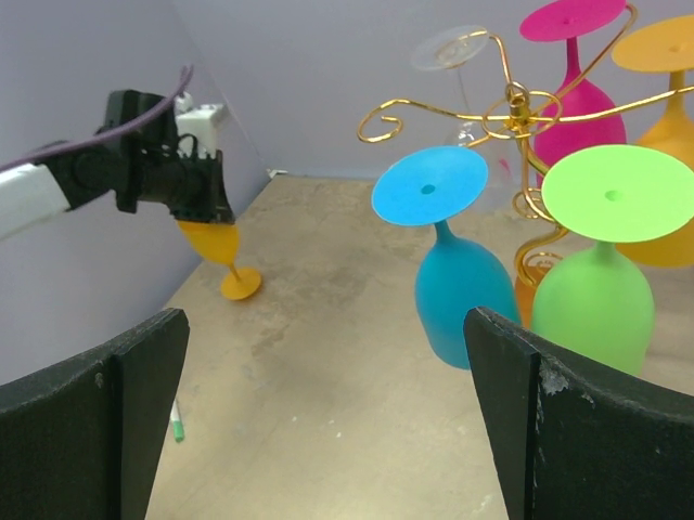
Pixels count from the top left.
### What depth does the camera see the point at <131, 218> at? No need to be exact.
The depth is 0.87 m.

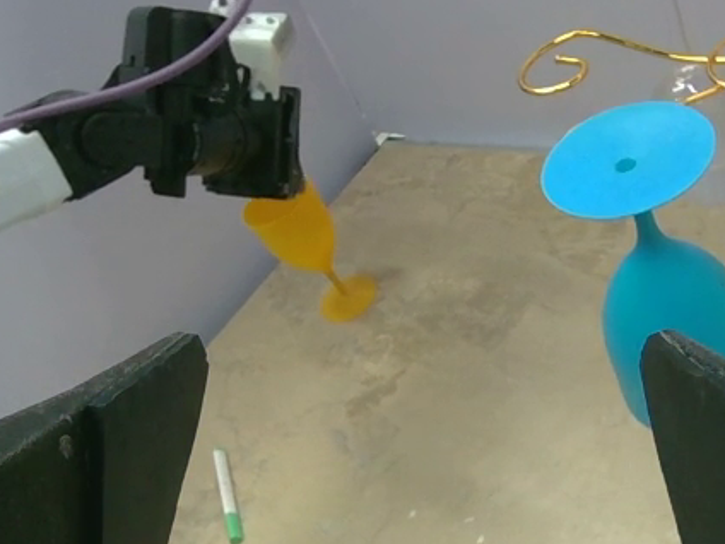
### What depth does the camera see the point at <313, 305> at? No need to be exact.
The depth is 0.92 m.

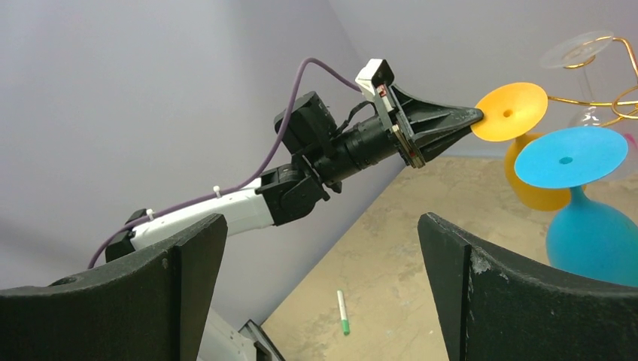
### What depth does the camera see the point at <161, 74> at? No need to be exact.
The depth is 0.71 m.

